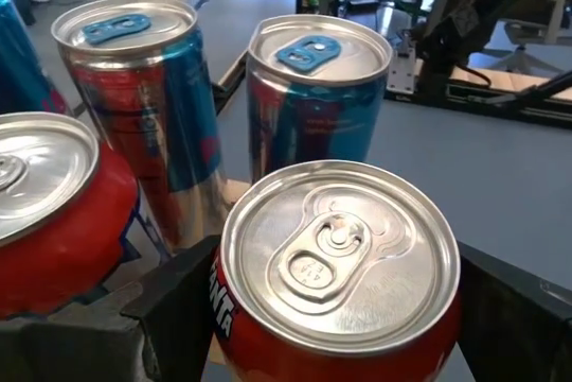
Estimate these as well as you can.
Would the red can near x=57, y=235 need a longer hook than the blue can near x=3, y=85 to pull it in to the camera?

no

For the longest reach from an image edge to the blue can near x=3, y=85, should the arm enter from the right or left edge?

right

If y grows downward from the top of the photo, does the blue can near x=3, y=85 have a bigger y than the red can near x=57, y=235?

no

